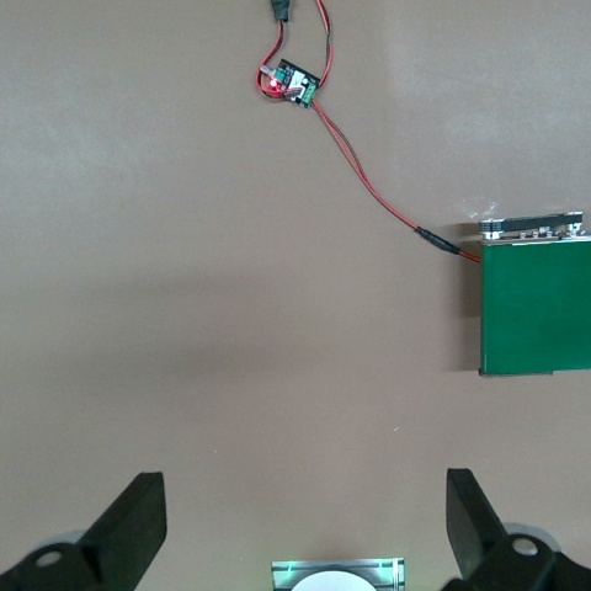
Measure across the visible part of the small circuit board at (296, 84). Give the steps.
Real size ≈ 5.2 cm
Edges: (272, 72), (313, 94)
Apparent size = √((313 - 272)² + (94 - 72)²) = 47 px
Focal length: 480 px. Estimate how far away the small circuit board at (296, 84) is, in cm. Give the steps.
Distance from the camera = focal length · real size / apparent size = 480 · 5.2 / 47 = 53.1 cm
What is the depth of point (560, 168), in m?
0.553
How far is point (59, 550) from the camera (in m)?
0.104
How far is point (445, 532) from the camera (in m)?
0.680
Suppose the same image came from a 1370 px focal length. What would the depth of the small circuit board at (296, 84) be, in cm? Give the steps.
Distance from the camera = focal length · real size / apparent size = 1370 · 5.2 / 47 = 151.6 cm
